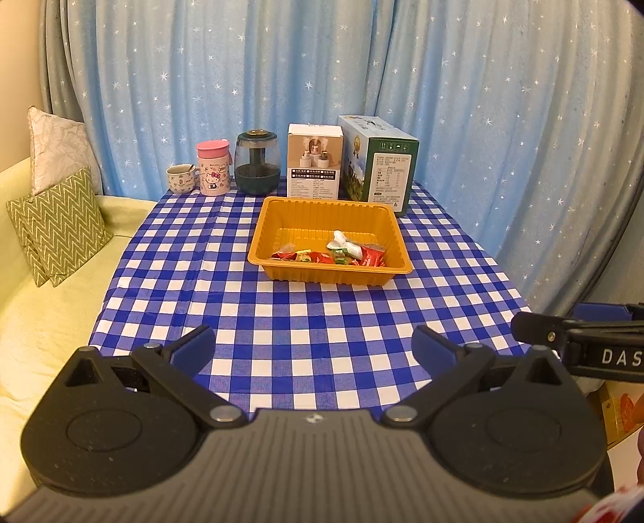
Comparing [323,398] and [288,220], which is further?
[288,220]

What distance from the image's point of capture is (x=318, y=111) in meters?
0.913

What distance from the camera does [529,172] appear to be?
0.893m

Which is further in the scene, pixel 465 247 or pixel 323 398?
pixel 465 247

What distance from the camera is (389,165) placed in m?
0.642

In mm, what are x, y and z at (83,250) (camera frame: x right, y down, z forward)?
(-954, -17, 973)

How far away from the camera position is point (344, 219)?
2.087 feet

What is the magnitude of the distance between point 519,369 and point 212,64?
1100 millimetres

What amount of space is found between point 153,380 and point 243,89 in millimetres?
1012

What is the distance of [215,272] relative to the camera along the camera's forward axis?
1.740 feet

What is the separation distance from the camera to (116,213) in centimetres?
110.7

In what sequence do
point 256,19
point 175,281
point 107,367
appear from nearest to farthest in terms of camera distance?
point 107,367, point 175,281, point 256,19

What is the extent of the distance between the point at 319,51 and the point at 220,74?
13.38 inches

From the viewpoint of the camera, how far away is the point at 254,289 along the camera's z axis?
1.661 ft

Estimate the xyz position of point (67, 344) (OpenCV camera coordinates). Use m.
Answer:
(-0.776, 0.285, 0.676)

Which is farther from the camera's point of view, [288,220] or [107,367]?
[288,220]

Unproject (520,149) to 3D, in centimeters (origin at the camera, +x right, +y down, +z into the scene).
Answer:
(74.8, -38.2, 85.2)

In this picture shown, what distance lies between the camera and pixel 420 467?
4.3 cm

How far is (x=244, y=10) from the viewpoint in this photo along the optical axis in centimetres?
69.9

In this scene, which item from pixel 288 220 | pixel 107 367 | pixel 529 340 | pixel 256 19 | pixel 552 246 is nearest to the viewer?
pixel 107 367

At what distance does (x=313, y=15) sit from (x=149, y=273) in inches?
34.91

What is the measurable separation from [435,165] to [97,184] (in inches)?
56.95

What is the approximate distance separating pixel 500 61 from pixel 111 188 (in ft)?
5.549
